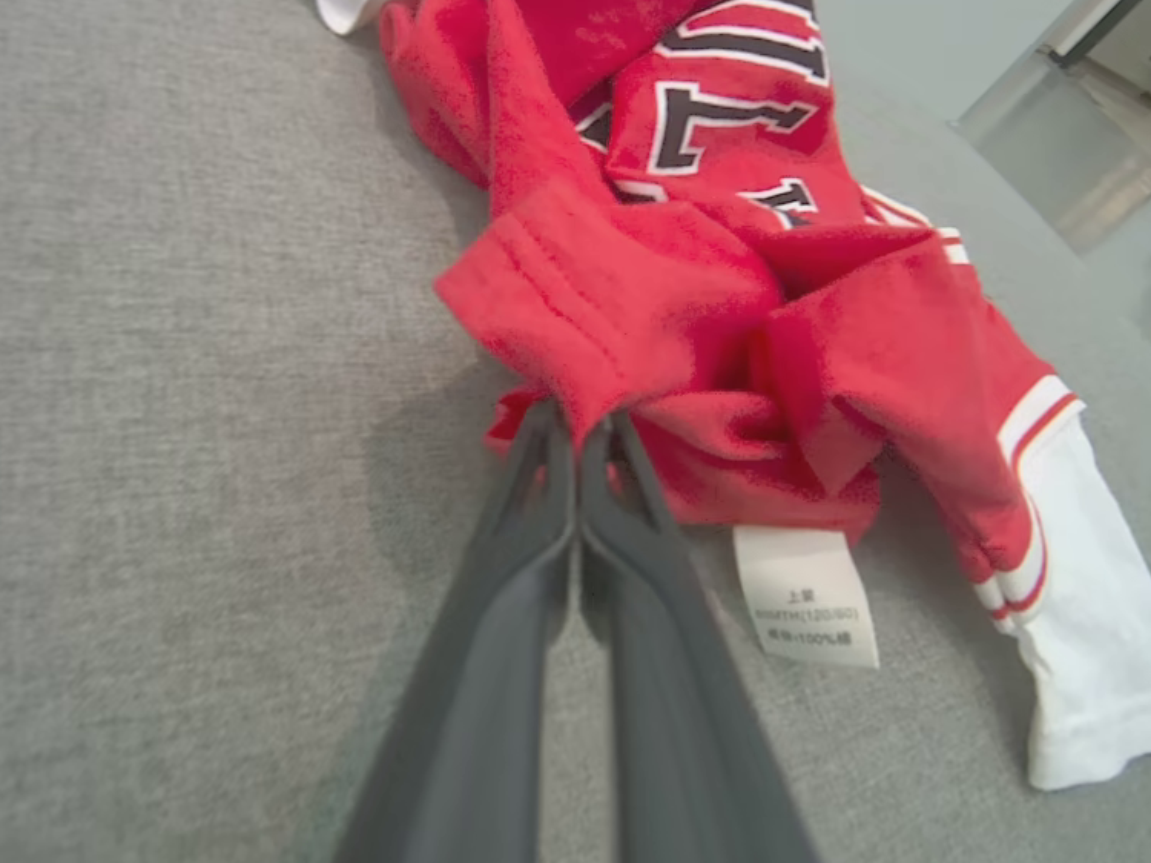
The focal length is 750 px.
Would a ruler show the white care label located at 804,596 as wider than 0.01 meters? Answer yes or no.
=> Yes
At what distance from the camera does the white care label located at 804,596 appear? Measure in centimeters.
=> It's about 16.1 centimeters away.
